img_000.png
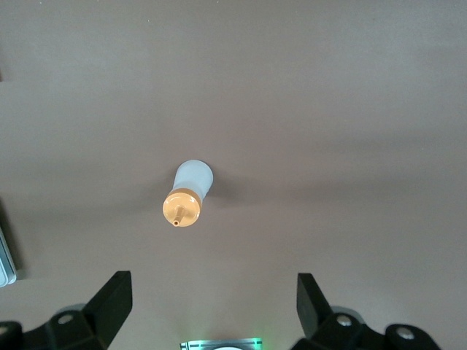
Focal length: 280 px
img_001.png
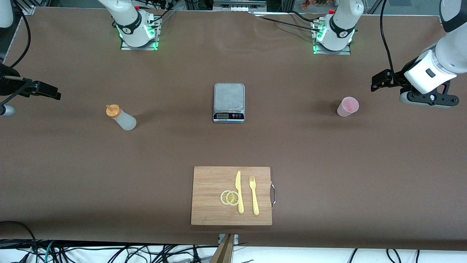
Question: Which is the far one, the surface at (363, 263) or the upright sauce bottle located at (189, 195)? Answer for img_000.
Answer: The surface at (363, 263) is further.

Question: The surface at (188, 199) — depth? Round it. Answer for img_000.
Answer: Depth: 39 cm.

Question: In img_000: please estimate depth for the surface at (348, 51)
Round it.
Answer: I'd say 48 cm.

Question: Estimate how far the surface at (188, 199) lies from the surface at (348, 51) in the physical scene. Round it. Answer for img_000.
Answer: I'd say 37 cm.

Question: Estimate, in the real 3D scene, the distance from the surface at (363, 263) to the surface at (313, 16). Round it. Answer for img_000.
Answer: Around 50 cm, point to point.

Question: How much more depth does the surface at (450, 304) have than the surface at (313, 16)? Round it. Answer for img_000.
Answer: 18 cm.

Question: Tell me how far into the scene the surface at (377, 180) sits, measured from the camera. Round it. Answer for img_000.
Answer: 56 cm.

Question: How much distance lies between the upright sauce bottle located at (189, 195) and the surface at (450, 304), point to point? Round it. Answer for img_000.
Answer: Estimated: 67 cm.

